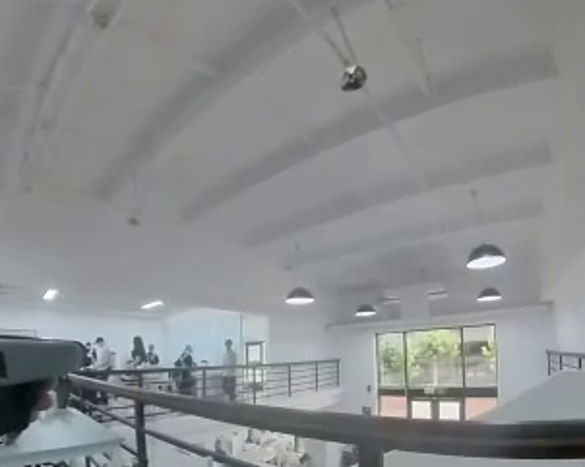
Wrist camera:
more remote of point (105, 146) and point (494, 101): point (105, 146)
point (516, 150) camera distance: 3.72 metres
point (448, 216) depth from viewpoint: 5.34 metres
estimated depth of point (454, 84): 3.06 metres
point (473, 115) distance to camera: 3.32 metres
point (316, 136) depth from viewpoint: 4.01 metres
